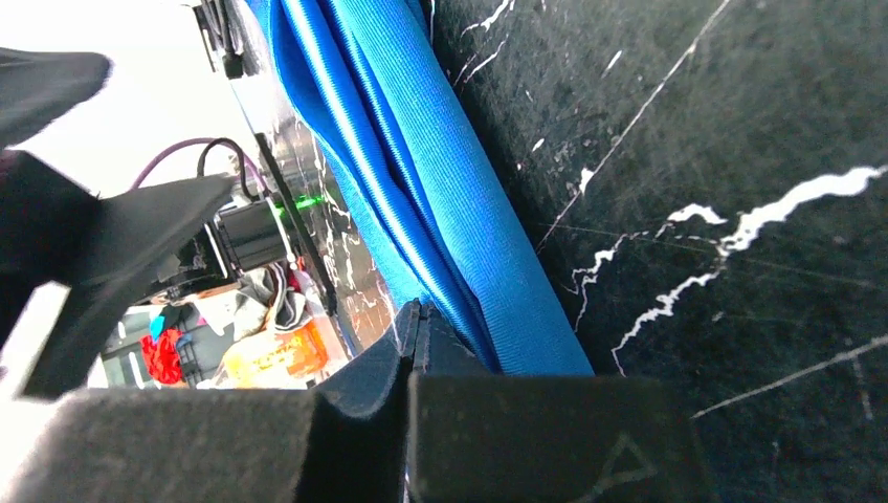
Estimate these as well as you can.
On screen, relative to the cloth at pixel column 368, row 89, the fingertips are lower.
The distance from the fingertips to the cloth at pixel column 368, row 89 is 7.0 cm.
